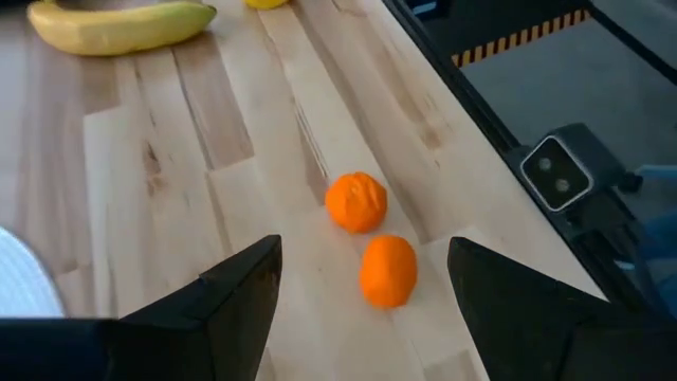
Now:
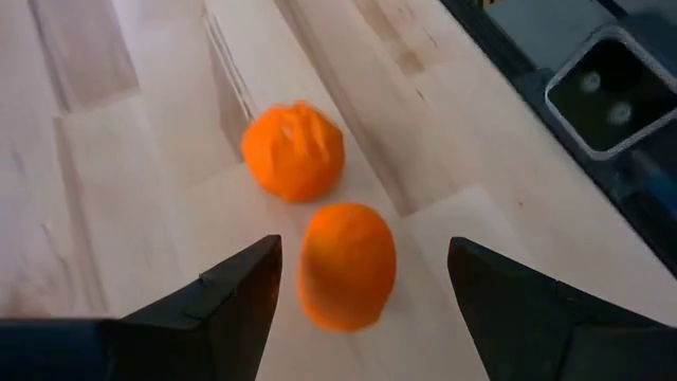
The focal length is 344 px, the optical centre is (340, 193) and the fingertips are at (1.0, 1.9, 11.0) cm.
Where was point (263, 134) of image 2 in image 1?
[339, 192]
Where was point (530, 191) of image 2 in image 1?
[509, 230]
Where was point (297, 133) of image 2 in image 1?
[360, 192]
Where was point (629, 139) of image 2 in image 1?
[568, 202]
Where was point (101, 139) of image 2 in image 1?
[233, 187]
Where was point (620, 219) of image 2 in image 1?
[569, 251]
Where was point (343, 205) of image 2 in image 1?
[385, 236]
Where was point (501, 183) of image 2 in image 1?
[489, 225]
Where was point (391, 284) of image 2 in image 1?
[414, 282]
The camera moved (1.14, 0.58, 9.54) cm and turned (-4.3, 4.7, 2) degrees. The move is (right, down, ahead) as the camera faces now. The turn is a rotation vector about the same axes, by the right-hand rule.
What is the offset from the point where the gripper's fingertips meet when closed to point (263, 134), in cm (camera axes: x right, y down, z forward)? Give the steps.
In image 1: (339, 192)
Lens distortion: small
With the camera's turn undone = (339, 192) rotated by (4.3, -4.7, -2) degrees = (310, 167)
Disparity in x = 310 - 263 = 47 px
Pixels from centre = 310 - 340 = -30 px
Depth = (focal length · move right - pixels from centre · move ahead) / disparity = (344 · 1.14 - (-30) · 9.54) / 47 = (392.16 - (-286.2)) / 47 = 678.36 / 47 = 14.4 cm
Right of the camera = (x - centre x) · depth / focal length = (263 - 340) · 14.4 / 344 = -3.2 cm
Down from the camera = (y - centre y) · depth / focal length = (134 - 193) · 14.4 / 344 = -2.5 cm
From the fingertips = (right, down, depth) - fingertips = (-3.2, -2.5, 14.4) - (1.0, 1.9, 11.0) = (-4.2, -4.4, 3.4) cm
Would closing now pinch that exact spot? no
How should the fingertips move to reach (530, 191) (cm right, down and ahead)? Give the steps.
In image 1: (509, 230)
Lens distortion: small
With the camera's turn undone = (509, 230) rotated by (4.3, -4.7, -2) degrees = (475, 198)
Disparity in x = 475 - 530 = -55 px
Pixels from centre = 475 - 340 = 135 px
Depth = (focal length · move right - pixels from centre · move ahead) / disparity = (344 · 1.14 - 135 · 9.54) / (-55) = (392.16 - 1287.9) / (-55) = -895.74 / (-55) = 16.3 cm
Right of the camera = (x - centre x) · depth / focal length = (530 - 340) · 16.3 / 344 = 9.0 cm
Down from the camera = (y - centre y) · depth / focal length = (191 - 193) · 16.3 / 344 = -0.1 cm
From the fingertips = (right, down, depth) - fingertips = (9.0, -0.1, 16.3) - (1.0, 1.9, 11.0) = (8.0, -2.0, 5.3) cm
Would closing now pinch that exact spot? no
